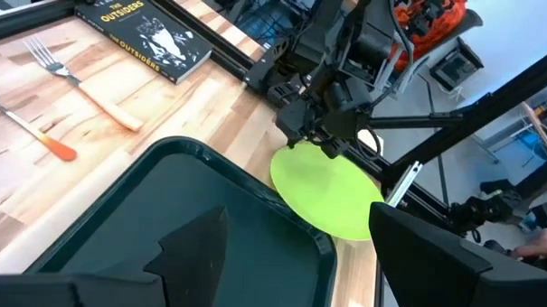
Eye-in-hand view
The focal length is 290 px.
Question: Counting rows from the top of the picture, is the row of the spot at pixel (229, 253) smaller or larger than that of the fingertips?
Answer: larger

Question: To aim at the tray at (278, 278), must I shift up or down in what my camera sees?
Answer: down

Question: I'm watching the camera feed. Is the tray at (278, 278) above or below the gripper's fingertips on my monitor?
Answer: below

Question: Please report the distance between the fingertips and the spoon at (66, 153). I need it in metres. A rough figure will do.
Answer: 0.39

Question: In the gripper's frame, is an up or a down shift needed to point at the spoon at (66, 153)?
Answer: down

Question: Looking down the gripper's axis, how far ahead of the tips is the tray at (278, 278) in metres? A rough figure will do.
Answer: 0.26

